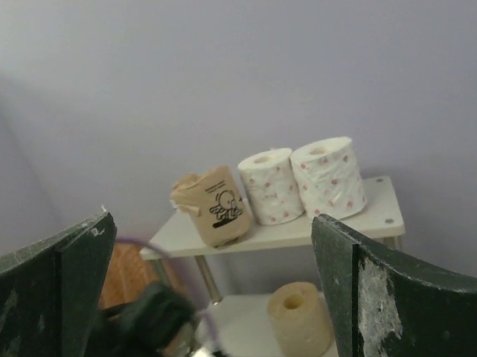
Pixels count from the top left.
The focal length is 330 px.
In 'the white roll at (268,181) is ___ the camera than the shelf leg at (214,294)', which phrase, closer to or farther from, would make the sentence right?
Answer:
closer to
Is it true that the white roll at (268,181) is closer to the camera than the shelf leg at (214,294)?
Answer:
yes
